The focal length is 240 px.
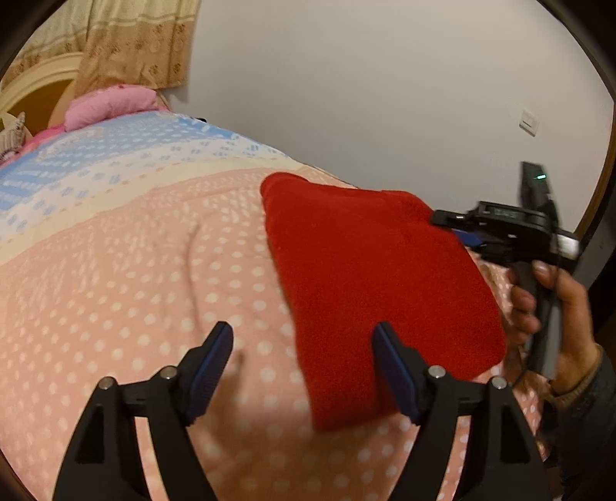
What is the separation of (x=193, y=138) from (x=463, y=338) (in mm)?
667

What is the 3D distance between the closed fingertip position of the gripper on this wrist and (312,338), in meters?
0.012

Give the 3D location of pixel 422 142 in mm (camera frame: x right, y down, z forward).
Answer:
(616, -612, 961)

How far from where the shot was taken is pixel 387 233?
0.201 metres

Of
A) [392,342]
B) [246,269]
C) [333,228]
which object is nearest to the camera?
[392,342]

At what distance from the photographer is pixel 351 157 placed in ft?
4.123

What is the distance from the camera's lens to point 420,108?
34.28 inches

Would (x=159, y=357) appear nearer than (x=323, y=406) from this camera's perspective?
No

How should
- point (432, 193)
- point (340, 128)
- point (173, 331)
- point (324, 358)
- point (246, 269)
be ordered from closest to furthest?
point (324, 358) → point (173, 331) → point (246, 269) → point (432, 193) → point (340, 128)

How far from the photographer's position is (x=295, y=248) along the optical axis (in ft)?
0.592

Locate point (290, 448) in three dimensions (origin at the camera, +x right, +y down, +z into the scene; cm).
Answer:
(-0.6, 11.4, 11.4)

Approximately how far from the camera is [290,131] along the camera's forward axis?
141.8 cm

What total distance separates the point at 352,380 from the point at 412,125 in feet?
4.096

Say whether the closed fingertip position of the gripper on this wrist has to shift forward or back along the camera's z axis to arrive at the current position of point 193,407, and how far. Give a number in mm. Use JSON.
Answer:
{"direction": "back", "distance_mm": 67}

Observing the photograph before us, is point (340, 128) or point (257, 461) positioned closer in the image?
point (257, 461)

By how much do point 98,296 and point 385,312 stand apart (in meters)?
0.236

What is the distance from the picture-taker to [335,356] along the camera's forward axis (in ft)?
0.409

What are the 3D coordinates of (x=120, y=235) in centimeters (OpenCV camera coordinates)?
(-21.0, -3.4, 21.7)

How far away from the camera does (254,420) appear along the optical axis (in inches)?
4.81

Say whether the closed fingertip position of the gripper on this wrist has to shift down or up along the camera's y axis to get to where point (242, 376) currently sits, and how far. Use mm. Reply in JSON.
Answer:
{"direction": "down", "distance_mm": 40}

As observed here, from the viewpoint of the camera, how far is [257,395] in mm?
135

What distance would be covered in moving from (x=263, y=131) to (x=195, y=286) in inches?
67.05

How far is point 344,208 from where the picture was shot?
21.9cm

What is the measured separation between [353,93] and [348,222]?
49.36 inches

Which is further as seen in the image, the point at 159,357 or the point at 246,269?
the point at 246,269

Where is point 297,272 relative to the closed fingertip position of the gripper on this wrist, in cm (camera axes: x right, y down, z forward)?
(-0.2, -2.9, 3.6)

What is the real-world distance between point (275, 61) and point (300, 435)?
1.839 m
